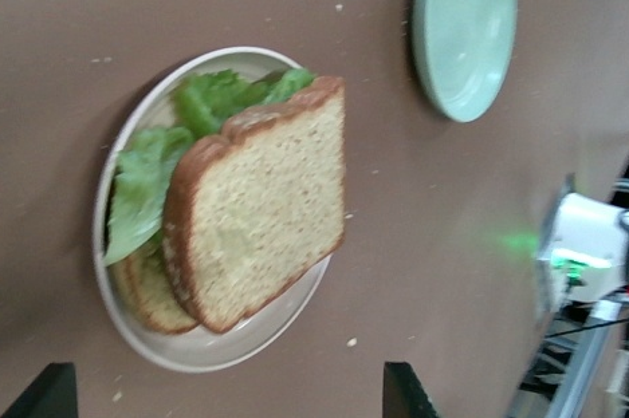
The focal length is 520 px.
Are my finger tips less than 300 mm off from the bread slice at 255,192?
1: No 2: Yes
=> 2
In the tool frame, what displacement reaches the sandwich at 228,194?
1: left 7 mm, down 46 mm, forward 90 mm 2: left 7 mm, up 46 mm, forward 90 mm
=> 2
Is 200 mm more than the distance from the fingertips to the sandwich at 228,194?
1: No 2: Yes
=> 2
